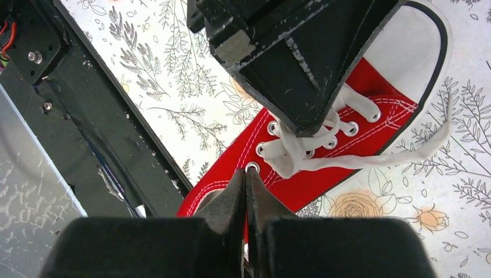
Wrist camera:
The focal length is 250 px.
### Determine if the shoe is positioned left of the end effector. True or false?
False

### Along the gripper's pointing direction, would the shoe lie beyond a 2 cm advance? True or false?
False

